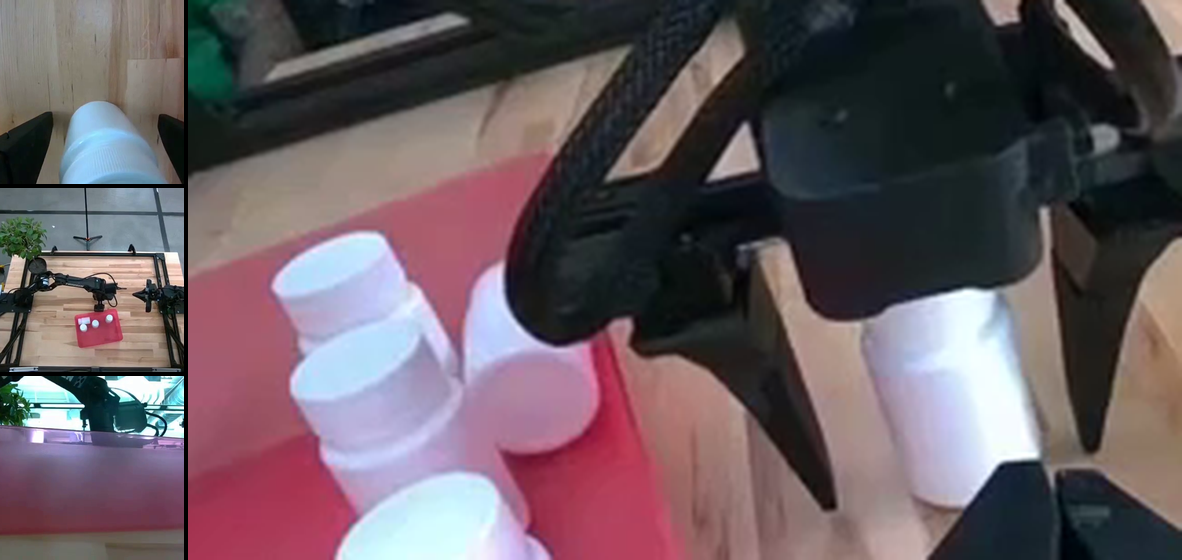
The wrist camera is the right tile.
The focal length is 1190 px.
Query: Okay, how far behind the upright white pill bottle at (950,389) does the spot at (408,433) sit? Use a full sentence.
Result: The extra depth of the spot at (408,433) over the upright white pill bottle at (950,389) is 0.046 meters.
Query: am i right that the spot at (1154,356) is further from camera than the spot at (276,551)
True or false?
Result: false
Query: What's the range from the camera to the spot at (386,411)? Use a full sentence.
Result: The spot at (386,411) has a depth from the camera of 0.332 meters.
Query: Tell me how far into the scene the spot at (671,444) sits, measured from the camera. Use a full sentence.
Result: As far as I can tell, the spot at (671,444) is 0.387 meters from the camera.
